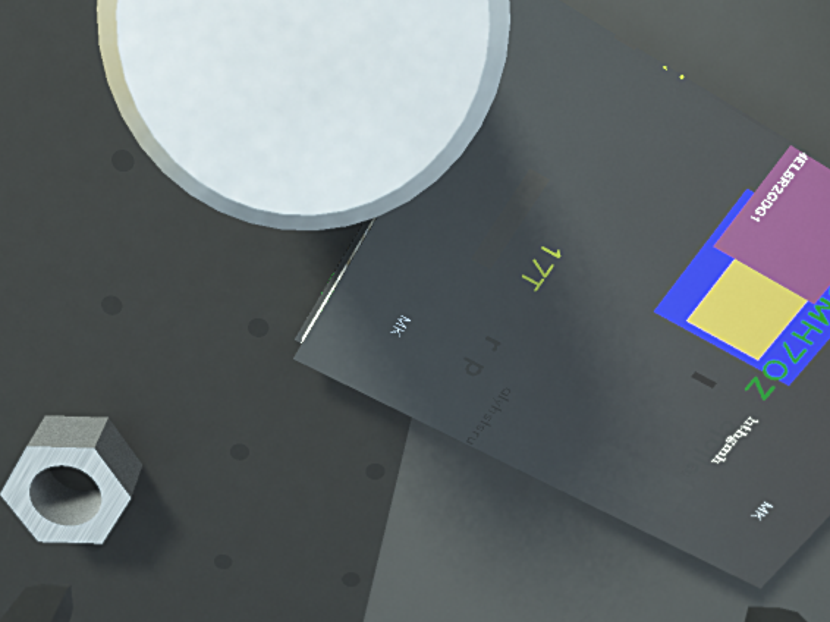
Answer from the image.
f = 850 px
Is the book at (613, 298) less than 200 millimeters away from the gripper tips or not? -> Yes.
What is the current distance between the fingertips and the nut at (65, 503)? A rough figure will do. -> 207 millimeters.
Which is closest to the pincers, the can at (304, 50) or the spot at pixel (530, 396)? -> The can at (304, 50).
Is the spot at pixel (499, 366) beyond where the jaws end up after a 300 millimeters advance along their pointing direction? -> No.
